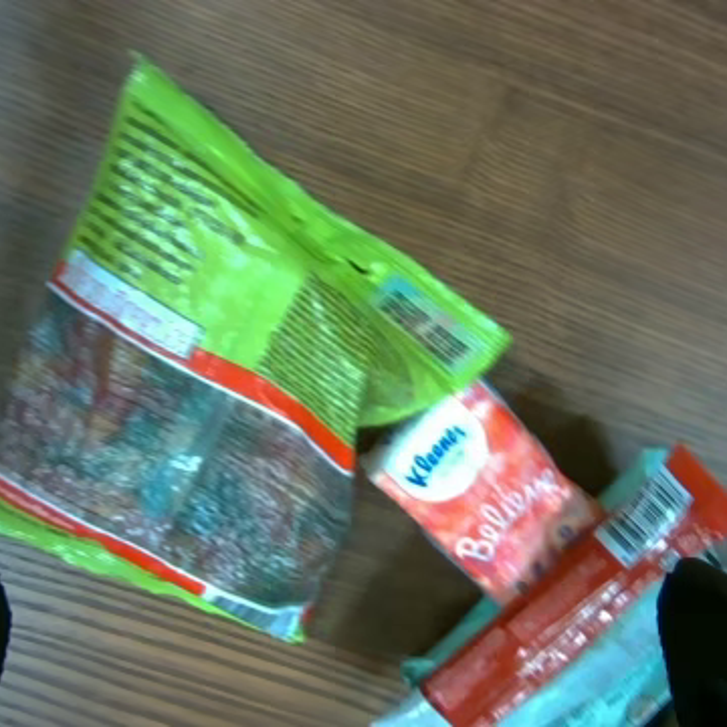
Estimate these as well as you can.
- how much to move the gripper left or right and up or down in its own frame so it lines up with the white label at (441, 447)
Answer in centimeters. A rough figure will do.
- 4 cm right / 5 cm down
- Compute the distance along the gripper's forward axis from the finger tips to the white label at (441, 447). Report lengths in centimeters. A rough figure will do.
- Approx. 12 cm
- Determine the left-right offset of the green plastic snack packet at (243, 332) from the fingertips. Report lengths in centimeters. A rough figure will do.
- 3 cm left
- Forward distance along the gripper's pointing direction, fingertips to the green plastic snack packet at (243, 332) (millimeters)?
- Approx. 111 mm
